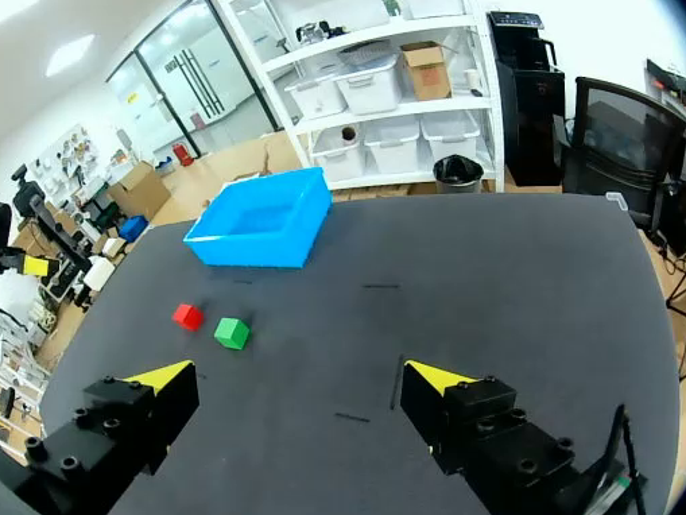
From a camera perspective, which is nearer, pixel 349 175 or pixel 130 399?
pixel 130 399

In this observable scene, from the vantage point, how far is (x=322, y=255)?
0.416 m

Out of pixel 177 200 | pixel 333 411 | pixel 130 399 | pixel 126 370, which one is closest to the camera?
pixel 130 399

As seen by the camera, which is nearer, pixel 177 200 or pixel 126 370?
pixel 126 370

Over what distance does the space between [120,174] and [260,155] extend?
96.55 inches

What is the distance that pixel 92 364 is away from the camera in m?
0.401

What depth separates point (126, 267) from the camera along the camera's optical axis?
625 millimetres

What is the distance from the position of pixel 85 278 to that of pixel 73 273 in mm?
606

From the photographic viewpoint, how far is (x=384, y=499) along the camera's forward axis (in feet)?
0.586

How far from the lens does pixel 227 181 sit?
264.0 centimetres

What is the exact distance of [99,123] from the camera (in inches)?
115.89

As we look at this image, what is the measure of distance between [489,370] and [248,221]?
49.3 cm

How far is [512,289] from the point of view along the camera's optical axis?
28.2 centimetres

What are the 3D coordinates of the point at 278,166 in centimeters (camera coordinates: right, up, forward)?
(-57.2, 83.1, 245.4)

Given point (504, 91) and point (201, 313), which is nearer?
point (201, 313)

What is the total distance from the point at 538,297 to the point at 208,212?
544mm

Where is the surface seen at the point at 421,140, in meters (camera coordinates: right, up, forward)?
(0.438, 0.634, 1.431)

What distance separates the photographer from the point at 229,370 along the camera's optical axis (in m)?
0.321

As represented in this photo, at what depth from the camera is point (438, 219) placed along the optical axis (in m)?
0.396

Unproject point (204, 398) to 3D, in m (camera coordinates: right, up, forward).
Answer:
(-0.171, -0.179, 0.298)

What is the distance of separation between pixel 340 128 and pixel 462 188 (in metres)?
0.766

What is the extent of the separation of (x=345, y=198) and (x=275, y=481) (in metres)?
1.601

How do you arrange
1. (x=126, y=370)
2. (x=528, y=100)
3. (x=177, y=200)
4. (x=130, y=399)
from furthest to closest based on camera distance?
(x=177, y=200)
(x=528, y=100)
(x=126, y=370)
(x=130, y=399)
